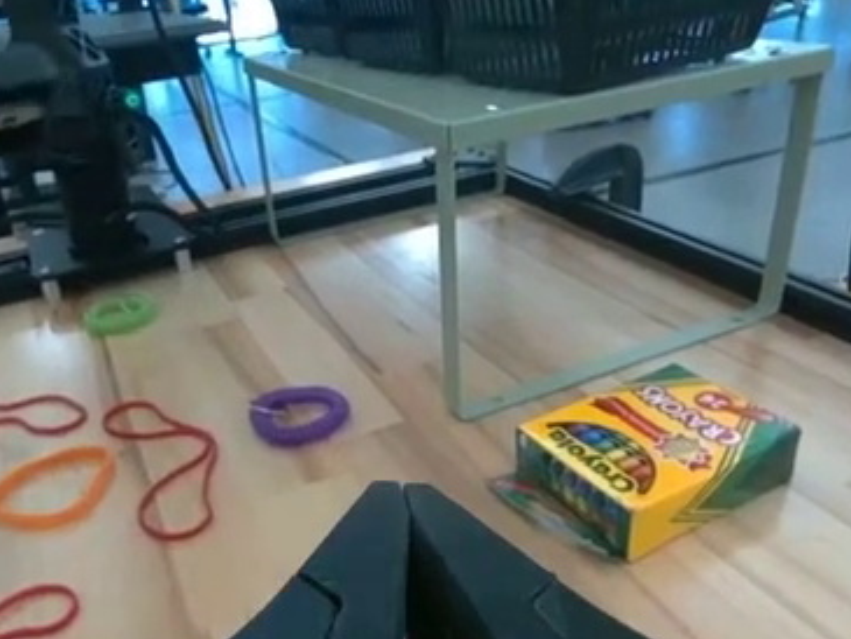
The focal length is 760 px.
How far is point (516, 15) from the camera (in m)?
0.346
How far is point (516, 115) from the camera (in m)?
0.334
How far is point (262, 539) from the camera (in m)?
0.335
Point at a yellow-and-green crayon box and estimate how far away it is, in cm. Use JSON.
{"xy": [656, 455], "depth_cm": 31.5}
